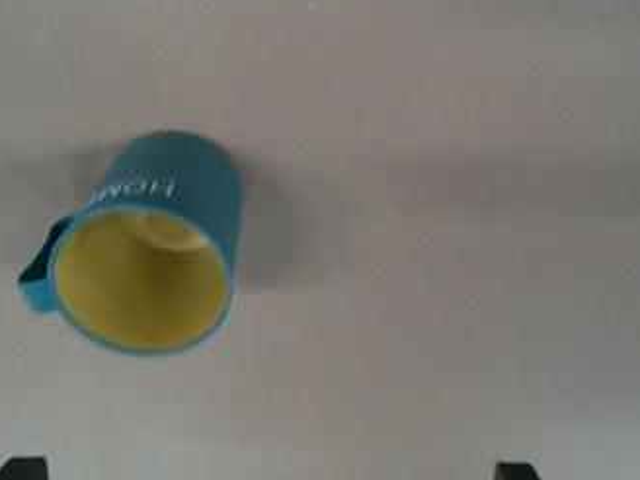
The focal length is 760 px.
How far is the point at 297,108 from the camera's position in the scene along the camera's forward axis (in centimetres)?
40.2

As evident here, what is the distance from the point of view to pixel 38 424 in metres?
0.52

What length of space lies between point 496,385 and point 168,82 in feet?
0.93

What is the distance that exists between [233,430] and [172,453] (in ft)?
0.16

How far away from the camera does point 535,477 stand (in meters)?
0.14

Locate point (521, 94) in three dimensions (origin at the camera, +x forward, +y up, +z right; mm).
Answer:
(398, 78, 108)

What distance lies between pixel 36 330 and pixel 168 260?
4.32 inches

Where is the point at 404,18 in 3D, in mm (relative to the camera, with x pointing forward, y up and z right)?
(378, 113, 43)

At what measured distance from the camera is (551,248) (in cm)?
44.6

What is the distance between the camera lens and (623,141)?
1.350ft

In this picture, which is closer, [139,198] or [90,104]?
[139,198]

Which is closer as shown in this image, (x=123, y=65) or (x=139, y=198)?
(x=139, y=198)

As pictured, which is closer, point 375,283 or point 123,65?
point 123,65

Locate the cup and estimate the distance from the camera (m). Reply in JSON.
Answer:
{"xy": [151, 250], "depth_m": 0.438}

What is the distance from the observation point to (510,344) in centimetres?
48.1

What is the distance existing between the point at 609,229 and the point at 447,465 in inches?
8.09

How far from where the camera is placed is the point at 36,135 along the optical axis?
0.41 meters

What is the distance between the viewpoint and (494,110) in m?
0.40
